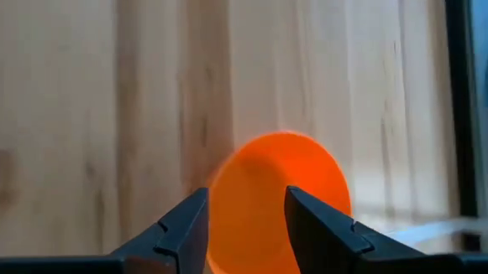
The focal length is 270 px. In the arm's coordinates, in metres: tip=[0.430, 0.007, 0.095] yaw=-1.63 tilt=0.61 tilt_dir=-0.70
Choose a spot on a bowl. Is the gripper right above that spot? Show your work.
Bowl: at (277, 209)
Where the gripper would land: (184, 191)
Offset right in the image ≈ 0.082 m
Offset up in the image ≈ -0.016 m
Image right, in the arm's axes = (cos(yaw), sin(yaw)) = (cos(-1.63), sin(-1.63)) = (-0.059, -0.998)
Image up, in the arm's axes = (-sin(yaw), cos(yaw)) = (0.998, -0.059)
Move = offset right · image right + offset up · image up = 0.082 · (-0.059, -0.998) + (-0.016) · (0.998, -0.059) = (-0.021, -0.081) m
Goal = tip + move = (0.430, 0.007) + (-0.021, -0.081) = (0.409, -0.074) m
Length of the move = √((-0.021)² + (-0.081)²) = 0.084 m
Lined up (within 0.02 m)? 0.084 ≥ 0.02, so no
